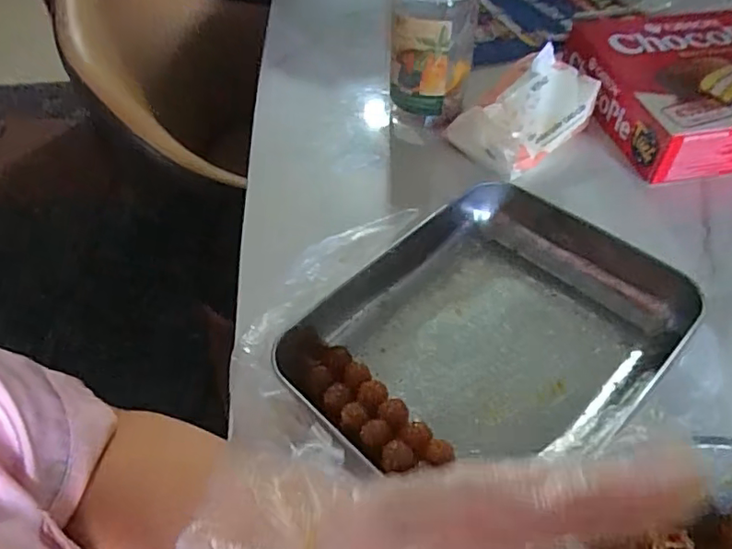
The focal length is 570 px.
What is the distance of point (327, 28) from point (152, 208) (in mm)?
557

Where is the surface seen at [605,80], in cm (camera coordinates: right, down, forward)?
(24.5, -19.8, 58.7)

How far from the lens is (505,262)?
0.479 metres

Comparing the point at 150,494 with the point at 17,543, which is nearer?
the point at 17,543

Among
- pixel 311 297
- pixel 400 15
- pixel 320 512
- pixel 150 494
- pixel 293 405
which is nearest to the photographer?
pixel 320 512

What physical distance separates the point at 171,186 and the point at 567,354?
43.9 cm

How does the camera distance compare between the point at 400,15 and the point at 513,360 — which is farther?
the point at 400,15

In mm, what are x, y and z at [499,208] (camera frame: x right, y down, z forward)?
(112, -55, 483)

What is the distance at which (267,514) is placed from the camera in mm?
227

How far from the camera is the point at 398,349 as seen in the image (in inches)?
16.87

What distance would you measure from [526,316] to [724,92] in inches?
12.89

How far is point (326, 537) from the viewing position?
20.7cm

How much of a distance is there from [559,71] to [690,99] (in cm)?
12.3

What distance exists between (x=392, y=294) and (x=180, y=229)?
0.320 m

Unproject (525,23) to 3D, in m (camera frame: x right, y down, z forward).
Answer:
(0.219, -0.345, 0.788)

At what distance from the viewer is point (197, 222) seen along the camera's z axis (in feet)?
2.122

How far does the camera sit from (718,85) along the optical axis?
22.06 inches

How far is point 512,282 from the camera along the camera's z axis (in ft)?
1.527

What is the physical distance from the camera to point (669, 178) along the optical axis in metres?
0.549

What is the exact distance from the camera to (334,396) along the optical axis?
38.6 centimetres

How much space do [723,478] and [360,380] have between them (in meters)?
0.213

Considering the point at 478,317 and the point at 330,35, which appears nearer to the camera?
the point at 478,317

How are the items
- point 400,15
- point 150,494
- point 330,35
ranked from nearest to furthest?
point 150,494
point 400,15
point 330,35
